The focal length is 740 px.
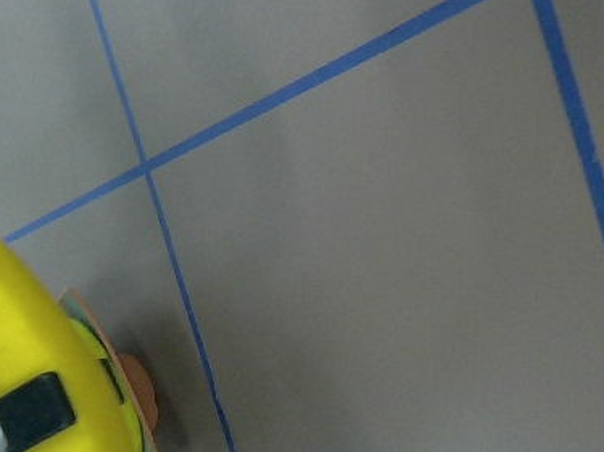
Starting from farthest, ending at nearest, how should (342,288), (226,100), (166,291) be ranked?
(166,291), (226,100), (342,288)

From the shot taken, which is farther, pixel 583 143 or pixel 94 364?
pixel 583 143

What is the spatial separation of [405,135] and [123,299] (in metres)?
0.406

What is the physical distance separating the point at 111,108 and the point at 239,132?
0.589 ft

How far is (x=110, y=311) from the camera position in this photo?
0.781 m

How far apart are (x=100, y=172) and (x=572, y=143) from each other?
48.5cm

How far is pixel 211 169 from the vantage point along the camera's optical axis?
1.992 ft

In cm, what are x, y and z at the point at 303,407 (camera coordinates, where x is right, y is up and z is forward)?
(0.1, -14.5, 59.4)

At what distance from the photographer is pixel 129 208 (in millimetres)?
709

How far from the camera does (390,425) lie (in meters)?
0.530

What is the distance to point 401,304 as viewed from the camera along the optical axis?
1.628ft

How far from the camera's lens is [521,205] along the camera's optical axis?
0.417 m

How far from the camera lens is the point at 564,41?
378mm

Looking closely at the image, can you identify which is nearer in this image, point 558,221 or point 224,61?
point 558,221

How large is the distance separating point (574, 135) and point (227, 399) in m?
0.404

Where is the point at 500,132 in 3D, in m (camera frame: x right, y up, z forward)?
(0.111, 0.052, 0.415)

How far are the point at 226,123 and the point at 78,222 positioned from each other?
28.5 centimetres

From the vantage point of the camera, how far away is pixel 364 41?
46.7 cm

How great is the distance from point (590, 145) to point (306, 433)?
333 millimetres

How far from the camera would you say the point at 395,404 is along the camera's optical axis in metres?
0.521

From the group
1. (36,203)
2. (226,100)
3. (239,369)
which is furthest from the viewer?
(36,203)

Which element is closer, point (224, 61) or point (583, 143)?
point (583, 143)

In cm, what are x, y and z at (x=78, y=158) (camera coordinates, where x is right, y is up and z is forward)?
(-22.9, 6.9, 75.7)
